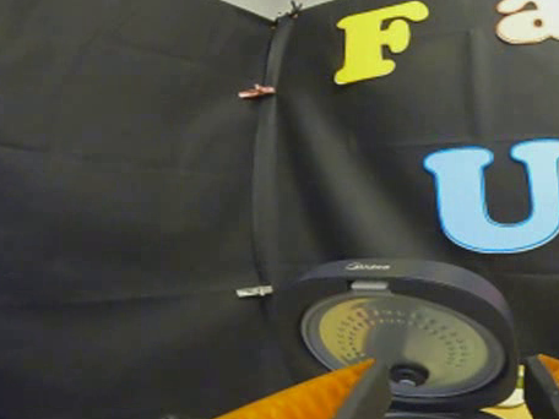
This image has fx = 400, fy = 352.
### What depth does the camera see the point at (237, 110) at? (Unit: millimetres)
1238

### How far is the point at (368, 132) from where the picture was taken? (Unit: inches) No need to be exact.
40

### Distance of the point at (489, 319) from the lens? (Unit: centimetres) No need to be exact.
26

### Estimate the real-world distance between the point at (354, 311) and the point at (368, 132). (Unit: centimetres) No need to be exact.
76

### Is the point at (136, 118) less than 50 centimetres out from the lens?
No.

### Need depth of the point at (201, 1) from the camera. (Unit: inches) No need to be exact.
45

